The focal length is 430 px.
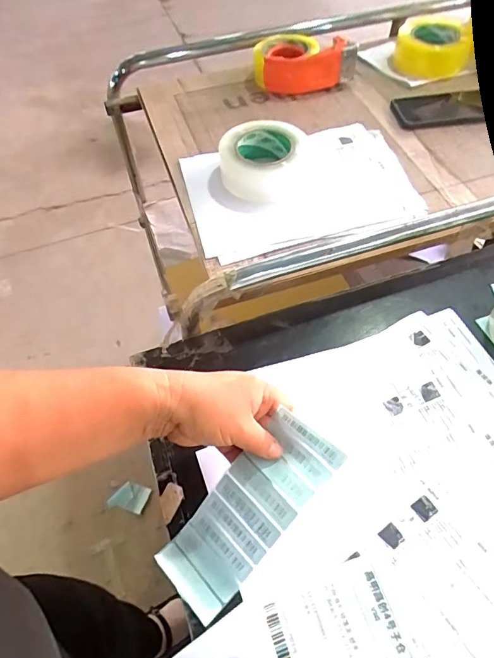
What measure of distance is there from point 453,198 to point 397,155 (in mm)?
115

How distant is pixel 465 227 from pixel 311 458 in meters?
0.41

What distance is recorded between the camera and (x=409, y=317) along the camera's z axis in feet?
1.74

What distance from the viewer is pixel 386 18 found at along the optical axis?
0.85m

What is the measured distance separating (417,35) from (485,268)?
0.48m

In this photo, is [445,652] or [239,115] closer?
[445,652]

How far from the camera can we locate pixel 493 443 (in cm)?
44.0

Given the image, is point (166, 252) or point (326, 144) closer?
point (326, 144)

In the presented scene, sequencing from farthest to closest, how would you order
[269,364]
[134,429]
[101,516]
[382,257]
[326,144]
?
[101,516]
[326,144]
[382,257]
[269,364]
[134,429]

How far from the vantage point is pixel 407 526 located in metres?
0.40

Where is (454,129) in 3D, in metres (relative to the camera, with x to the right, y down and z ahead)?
(0.334, -0.321, 0.698)

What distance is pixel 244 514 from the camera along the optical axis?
0.38 meters

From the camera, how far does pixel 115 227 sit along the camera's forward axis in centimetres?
192.4

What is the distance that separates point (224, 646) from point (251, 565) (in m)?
0.07

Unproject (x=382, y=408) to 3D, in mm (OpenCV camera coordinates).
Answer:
(148, 87, 473)

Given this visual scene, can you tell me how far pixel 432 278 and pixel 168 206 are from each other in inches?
25.72

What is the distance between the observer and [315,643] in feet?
1.00

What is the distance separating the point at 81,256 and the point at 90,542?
119.0cm

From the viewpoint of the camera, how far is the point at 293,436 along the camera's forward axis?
38.0 centimetres

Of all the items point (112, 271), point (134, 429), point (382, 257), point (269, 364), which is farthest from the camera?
point (112, 271)

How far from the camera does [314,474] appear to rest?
37.0 centimetres

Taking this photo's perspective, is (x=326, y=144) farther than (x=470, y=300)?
Yes

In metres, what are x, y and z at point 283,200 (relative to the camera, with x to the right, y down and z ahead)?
(0.051, -0.179, 0.603)
